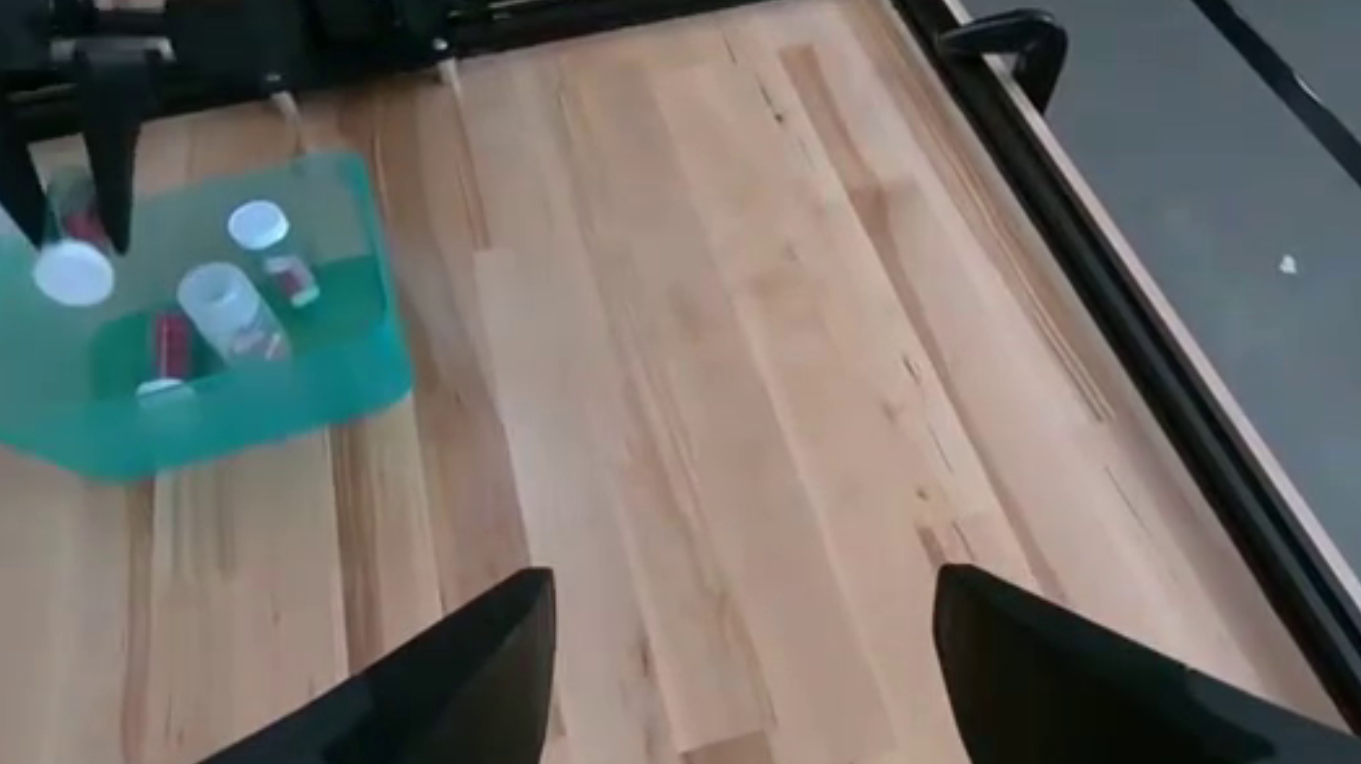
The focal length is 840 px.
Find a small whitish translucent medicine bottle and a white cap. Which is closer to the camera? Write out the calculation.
Small whitish translucent medicine bottle: at (219, 297), depth ≈ 40.3 cm
White cap: at (74, 274), depth ≈ 35.6 cm
Compare the depths: 35.6 < 40.3
Closer to the camera: white cap
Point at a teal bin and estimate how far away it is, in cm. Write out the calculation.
Location: (63, 365)
Opposite edges: (144, 201), (212, 455)
Span in the image = sqrt((212 - 144)^2 + (455 - 201)^2) = 263 px
Real span ≈ 13.1 cm
Depth = focal length * real span / span in the image = 840 * 13.1 / 263 = 41.8 cm
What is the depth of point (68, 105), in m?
0.515
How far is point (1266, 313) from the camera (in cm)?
146.7
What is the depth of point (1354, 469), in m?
1.332
